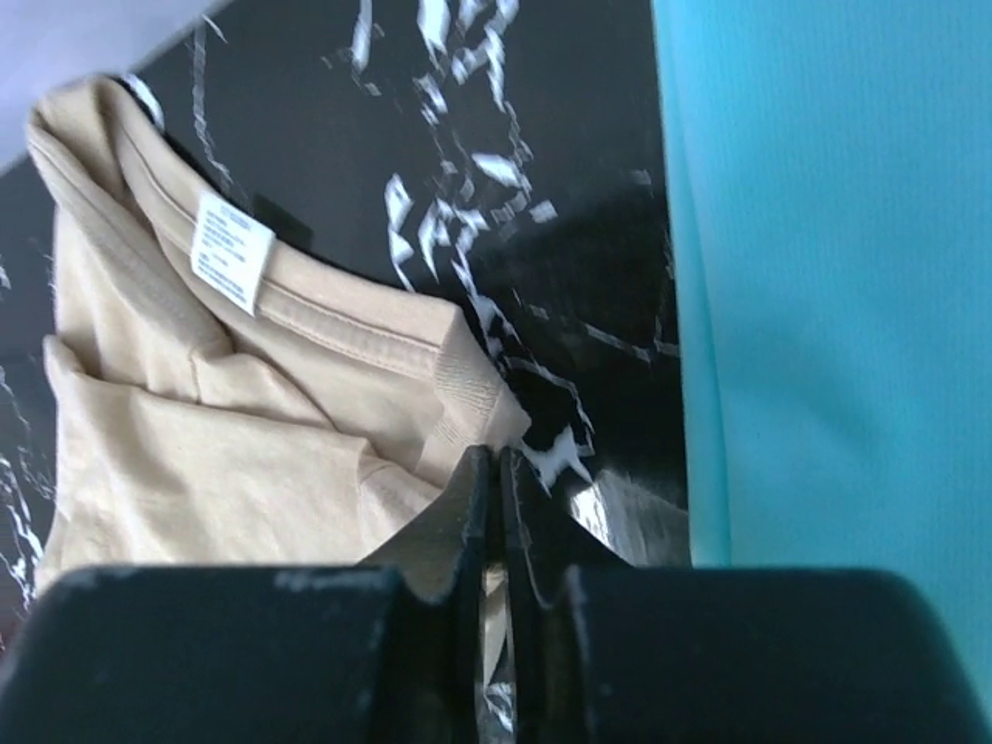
(1) If the gripper moved left, as seen from its wrist camera, would that carry it toward the small white label near (233, 244)?
Solution: yes
(2) With sorted(objs, key=lambda o: o.x), would the tan cloth near (284, 434) appear after or before a detection at the image's centre column?
Solution: before
(3) Does the small white label near (233, 244) fall inside the left half of the frame?
Solution: yes
